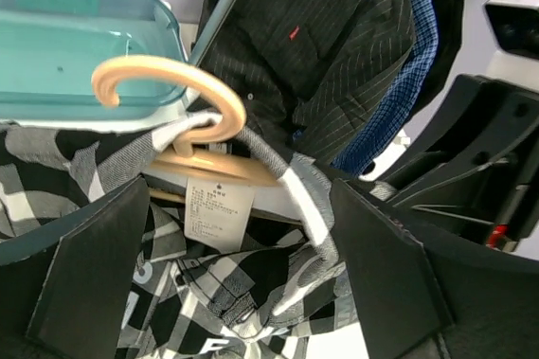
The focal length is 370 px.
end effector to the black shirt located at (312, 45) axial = 15 inches
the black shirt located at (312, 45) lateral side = Right
